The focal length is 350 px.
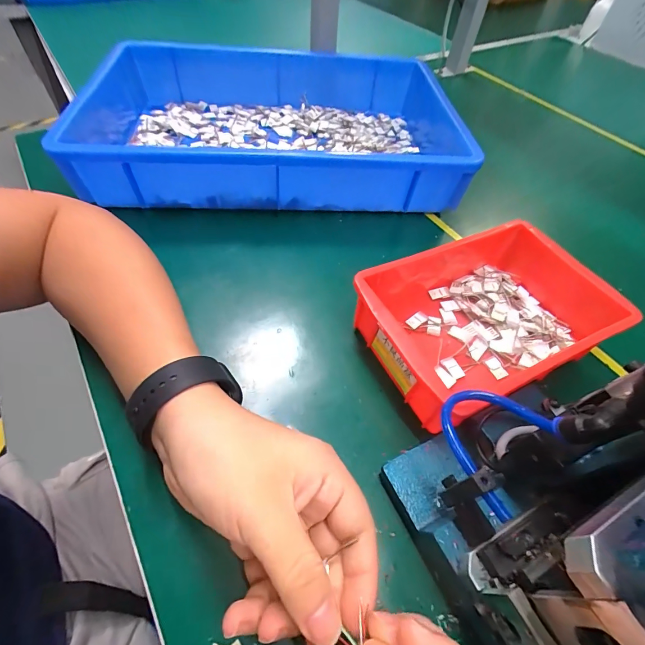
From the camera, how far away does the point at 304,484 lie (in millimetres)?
184

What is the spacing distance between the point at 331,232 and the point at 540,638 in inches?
13.78

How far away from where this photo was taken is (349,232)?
400 millimetres

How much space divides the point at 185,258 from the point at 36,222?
13.4cm

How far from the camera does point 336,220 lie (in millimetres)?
409

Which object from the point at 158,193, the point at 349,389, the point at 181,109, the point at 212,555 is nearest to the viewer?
the point at 212,555

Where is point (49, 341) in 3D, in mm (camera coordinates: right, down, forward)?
(-810, 58, 1040)

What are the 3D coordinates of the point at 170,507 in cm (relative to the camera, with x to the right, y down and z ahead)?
(-9.8, 11.9, 22.6)

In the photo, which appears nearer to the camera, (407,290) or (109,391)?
(109,391)

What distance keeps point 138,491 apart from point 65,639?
0.218m

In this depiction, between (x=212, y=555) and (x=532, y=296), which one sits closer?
(x=212, y=555)

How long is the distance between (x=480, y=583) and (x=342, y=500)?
79 millimetres

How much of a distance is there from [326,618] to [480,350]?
0.760ft

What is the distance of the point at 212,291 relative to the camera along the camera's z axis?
34.8 cm

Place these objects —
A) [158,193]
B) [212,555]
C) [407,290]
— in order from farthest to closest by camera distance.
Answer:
[158,193], [407,290], [212,555]

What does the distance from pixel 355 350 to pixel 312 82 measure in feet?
1.505

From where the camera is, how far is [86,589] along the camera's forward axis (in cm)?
33.0

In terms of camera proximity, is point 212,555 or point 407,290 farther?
point 407,290

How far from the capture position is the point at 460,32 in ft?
2.304

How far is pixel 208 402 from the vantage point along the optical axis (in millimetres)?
200

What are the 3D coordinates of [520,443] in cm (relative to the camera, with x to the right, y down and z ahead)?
(11.7, 7.1, 20.7)

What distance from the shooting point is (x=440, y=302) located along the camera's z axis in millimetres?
339

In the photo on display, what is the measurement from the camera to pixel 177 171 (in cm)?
34.1
